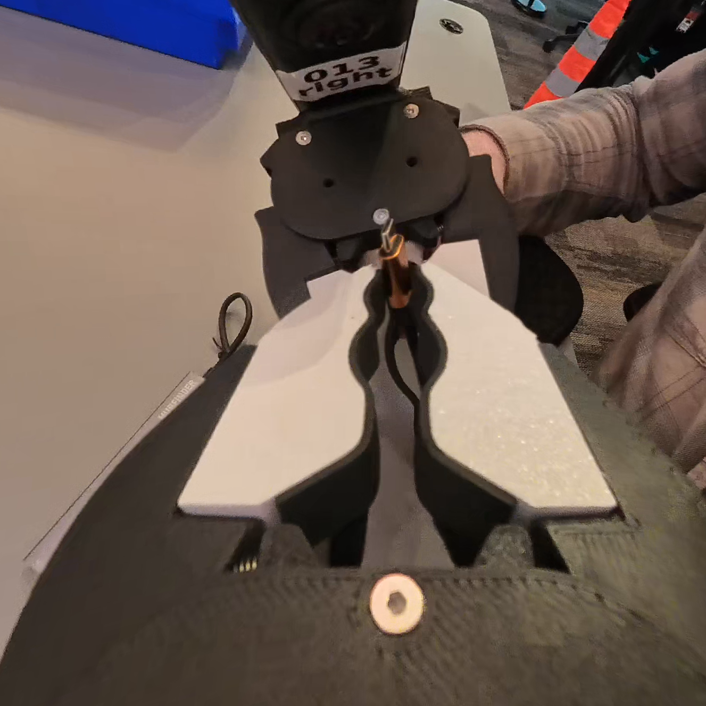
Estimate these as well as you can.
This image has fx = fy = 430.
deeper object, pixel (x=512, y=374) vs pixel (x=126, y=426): pixel (x=126, y=426)
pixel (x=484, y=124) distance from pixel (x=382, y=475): 22.6 centimetres
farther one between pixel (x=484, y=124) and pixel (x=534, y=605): pixel (x=484, y=124)
